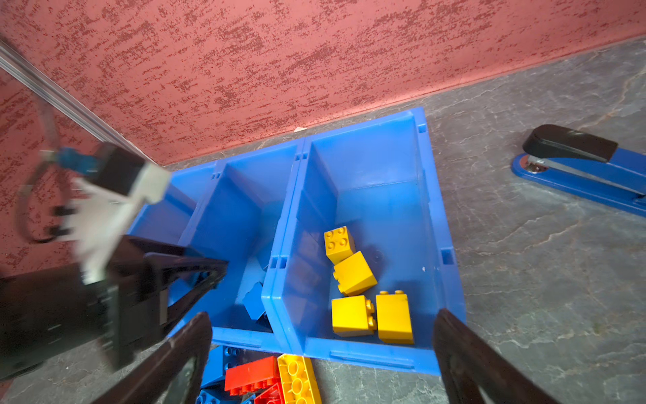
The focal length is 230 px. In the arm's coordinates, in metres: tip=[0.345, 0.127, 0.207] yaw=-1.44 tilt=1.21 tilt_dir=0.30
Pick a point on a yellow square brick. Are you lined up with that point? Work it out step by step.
Yellow square brick: pixel (353, 274)
Going straight down, the gripper lands at: (385, 367)
Error right in the picture ≈ -0.025 m
Error up in the picture ≈ 0.087 m
Picture right, in the arm's axes = (cos(yaw), sin(yaw)) = (cos(-1.44), sin(-1.44)) = (0.130, -0.991)
Picture up, in the arm's axes = (-sin(yaw), cos(yaw)) = (0.991, 0.130)
Move = error right · picture right + error up · picture up = -0.025 · (0.130, -0.991) + 0.087 · (0.991, 0.130) = (0.083, 0.036) m
New position = tip + move = (0.345, 0.127) + (0.083, 0.036) = (0.428, 0.163) m
Length of the move = √(0.083² + 0.036²) = 0.090 m
Lined up (within 0.02 m)? 0.090 ≥ 0.02, so no
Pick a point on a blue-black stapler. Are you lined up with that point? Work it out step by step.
Blue-black stapler: pixel (575, 162)
Going straight down, the gripper lands at: (385, 367)
Error right in the picture ≈ 0.224 m
Error up in the picture ≈ 0.158 m
Picture right, in the arm's axes = (cos(yaw), sin(yaw)) = (cos(-1.44), sin(-1.44)) = (0.130, -0.991)
Picture up, in the arm's axes = (-sin(yaw), cos(yaw)) = (0.991, 0.130)
Move = error right · picture right + error up · picture up = 0.224 · (0.130, -0.991) + 0.158 · (0.991, 0.130) = (0.186, -0.201) m
New position = tip + move = (0.345, 0.127) + (0.186, -0.201) = (0.531, -0.074) m
Length of the move = √(0.186² + (-0.201)²) = 0.274 m
Lined up (within 0.02 m)? 0.274 ≥ 0.02, so no
